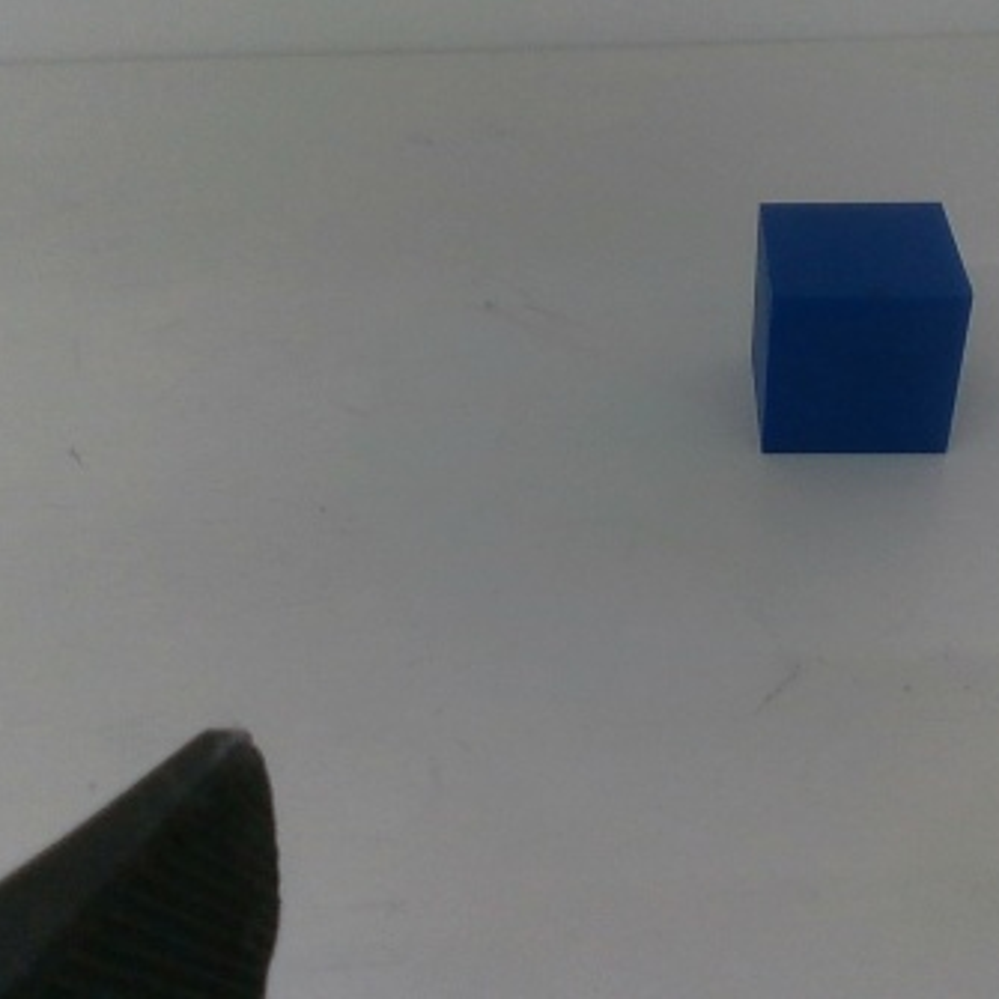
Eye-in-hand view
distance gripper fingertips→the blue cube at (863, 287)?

24.4 centimetres

